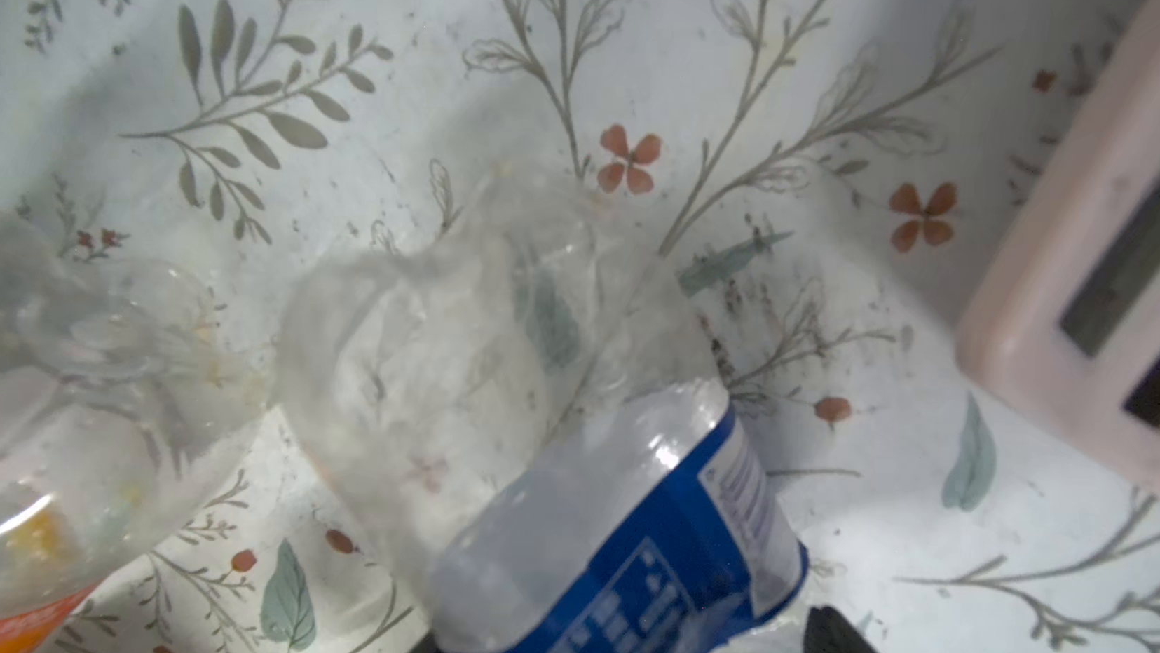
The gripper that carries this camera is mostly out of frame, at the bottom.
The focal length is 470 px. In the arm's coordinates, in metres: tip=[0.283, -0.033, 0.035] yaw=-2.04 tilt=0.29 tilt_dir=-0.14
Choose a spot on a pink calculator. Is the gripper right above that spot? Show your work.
Pink calculator: pixel (1152, 325)
Going straight down, the gripper lands at: (649, 554)
Gap right in the picture ≈ 0.079 m
Gap up in the picture ≈ 0.059 m
Picture right, in the arm's axes = (cos(yaw), sin(yaw)) = (cos(-2.04), sin(-2.04)) = (-0.452, -0.892)
Picture up, in the arm's axes = (-sin(yaw), cos(yaw)) = (0.892, -0.452)
Move = gap right × picture right + gap up × picture up = 0.079 × (-0.452, -0.892) + 0.059 × (0.892, -0.452) = (0.017, -0.097) m
Goal = tip + move = (0.283, -0.033) + (0.017, -0.097) = (0.300, -0.130) m
Distance to move = √(0.017² + (-0.097)²) = 0.098 m
Lined up (within 0.02 m)? 0.098 ≥ 0.02, so no
